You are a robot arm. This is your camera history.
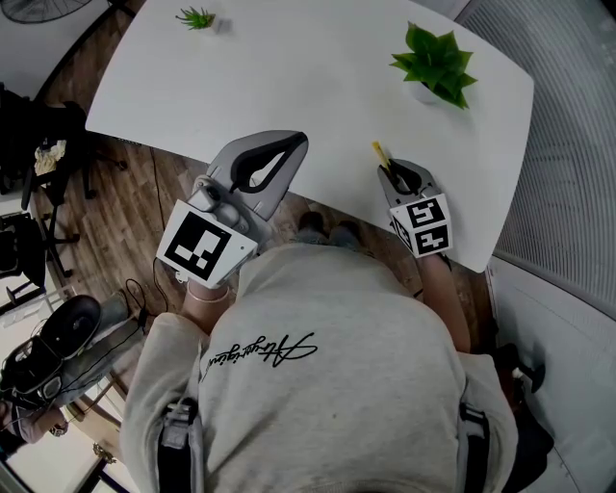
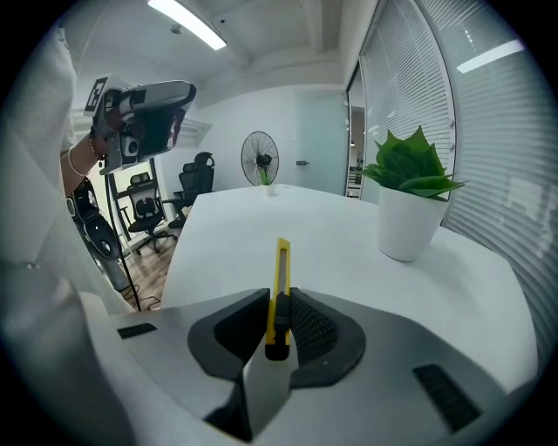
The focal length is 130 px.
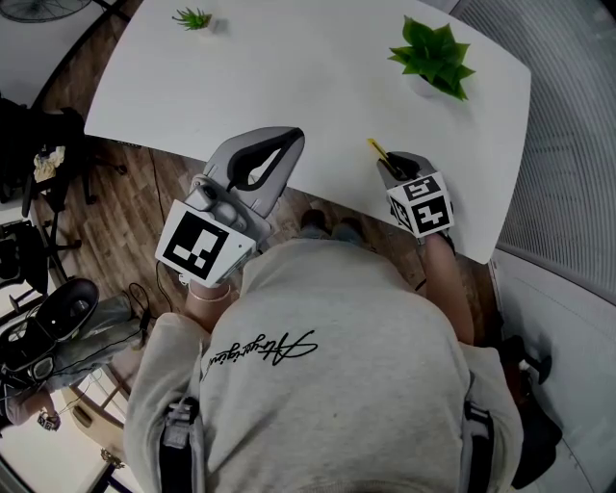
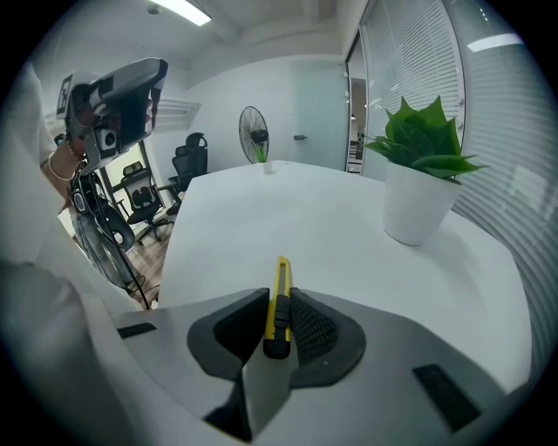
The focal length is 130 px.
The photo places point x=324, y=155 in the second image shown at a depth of 2.141 m.
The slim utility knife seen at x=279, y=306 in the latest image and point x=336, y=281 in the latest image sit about 0.064 m from each other.
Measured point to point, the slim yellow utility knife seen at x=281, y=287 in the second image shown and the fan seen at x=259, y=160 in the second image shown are 1.908 m apart.
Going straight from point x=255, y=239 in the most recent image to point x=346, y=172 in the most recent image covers 0.496 m.
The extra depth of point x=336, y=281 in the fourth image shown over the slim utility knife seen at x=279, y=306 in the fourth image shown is 0.027 m.
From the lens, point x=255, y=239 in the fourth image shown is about 0.185 m away.
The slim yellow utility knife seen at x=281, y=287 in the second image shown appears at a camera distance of 0.106 m.
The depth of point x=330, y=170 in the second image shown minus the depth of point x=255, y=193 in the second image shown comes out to 1.556 m.
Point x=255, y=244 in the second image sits 0.225 m from the camera.
